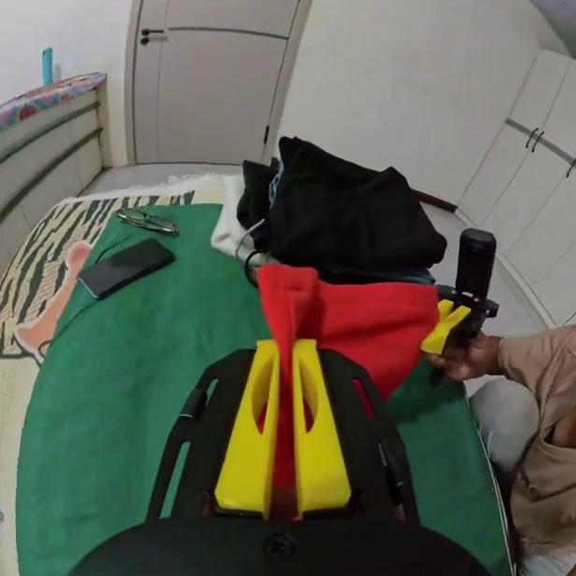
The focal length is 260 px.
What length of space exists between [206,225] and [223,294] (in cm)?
21.3

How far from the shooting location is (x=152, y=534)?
0.116 feet

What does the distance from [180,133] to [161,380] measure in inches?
80.72

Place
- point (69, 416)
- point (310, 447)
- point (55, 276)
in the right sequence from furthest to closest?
point (55, 276) > point (69, 416) > point (310, 447)

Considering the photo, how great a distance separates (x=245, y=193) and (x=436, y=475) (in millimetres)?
610

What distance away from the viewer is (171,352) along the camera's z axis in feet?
1.165

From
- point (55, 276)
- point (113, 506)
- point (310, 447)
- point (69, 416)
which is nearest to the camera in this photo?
point (310, 447)

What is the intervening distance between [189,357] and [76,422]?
18.4 centimetres

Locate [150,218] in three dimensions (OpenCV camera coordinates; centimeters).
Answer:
(-30.1, -16.5, 54.0)

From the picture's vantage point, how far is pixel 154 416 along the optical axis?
28.3 cm

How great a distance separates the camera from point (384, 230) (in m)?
0.508

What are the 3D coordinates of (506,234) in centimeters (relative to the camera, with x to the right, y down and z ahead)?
(223.2, -68.1, 218.3)

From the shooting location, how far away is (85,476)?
0.197 m

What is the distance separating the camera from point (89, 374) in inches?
11.45

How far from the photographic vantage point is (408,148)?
7.219 feet

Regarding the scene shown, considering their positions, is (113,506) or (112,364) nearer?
(113,506)

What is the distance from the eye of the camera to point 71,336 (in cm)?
32.0

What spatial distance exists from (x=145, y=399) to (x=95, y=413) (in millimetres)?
73

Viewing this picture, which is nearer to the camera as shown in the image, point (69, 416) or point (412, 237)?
point (69, 416)

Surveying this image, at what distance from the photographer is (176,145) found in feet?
5.985

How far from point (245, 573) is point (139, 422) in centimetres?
32.2

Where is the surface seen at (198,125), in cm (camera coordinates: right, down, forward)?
(-65.3, -124.9, 175.7)

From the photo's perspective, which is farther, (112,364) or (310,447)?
(112,364)
